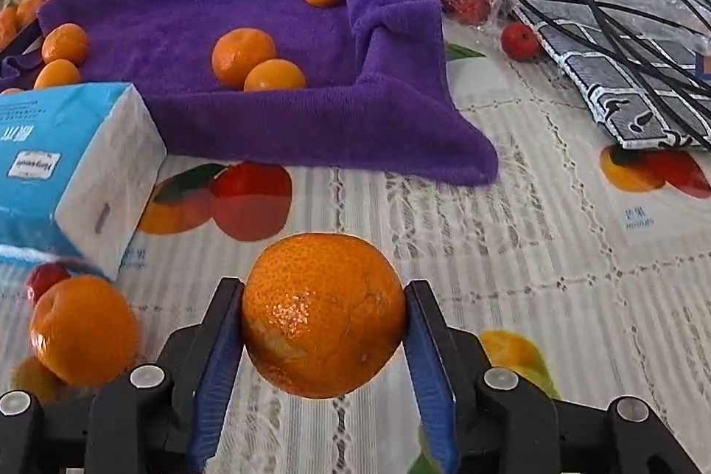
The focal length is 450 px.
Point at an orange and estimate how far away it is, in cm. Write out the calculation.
Position in the image: (321, 301)
Endpoints: (242, 315), (405, 315)
Span in the image = 405 - 242 = 163 px
Actual span: about 3.9 cm
Distance from the camera = focal length * actual span / span in the image = 450 * 3.9 / 163 = 10.8 cm
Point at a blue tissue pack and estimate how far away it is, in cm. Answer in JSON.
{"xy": [30, 175], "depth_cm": 16.3}
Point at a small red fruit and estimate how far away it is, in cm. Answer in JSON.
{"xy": [43, 275], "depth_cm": 17.2}
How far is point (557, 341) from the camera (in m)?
0.154
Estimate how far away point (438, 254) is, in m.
0.190
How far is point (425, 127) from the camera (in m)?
0.216
